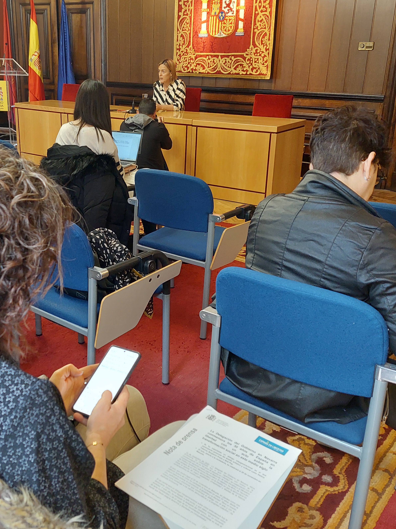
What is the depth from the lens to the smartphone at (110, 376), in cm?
107.3
